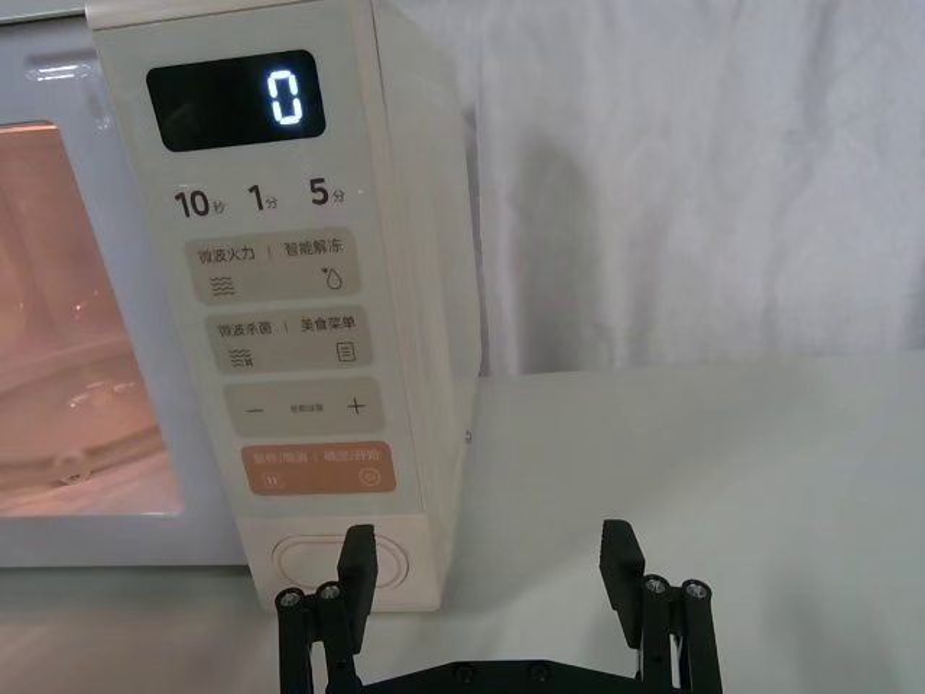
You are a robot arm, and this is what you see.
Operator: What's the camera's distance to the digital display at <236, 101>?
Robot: 16.9 centimeters
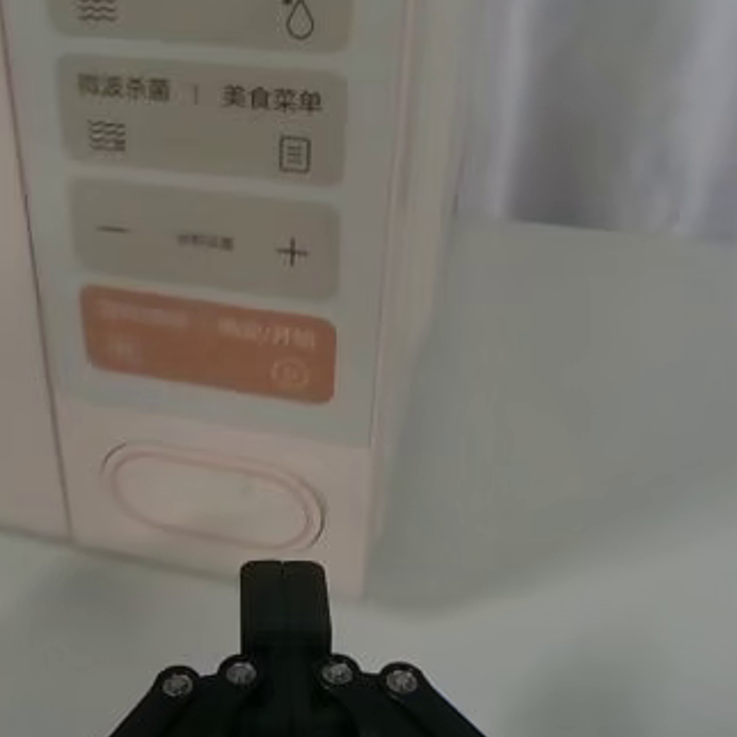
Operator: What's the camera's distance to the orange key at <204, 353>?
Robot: 20.4 centimeters
